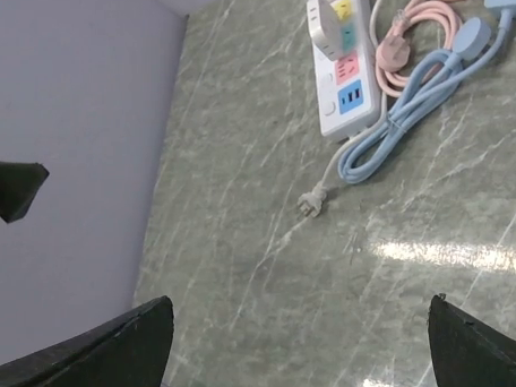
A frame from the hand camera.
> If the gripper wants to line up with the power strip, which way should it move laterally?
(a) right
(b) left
a
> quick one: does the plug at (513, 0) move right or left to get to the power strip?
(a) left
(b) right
a
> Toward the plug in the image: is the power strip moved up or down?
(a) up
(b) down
a
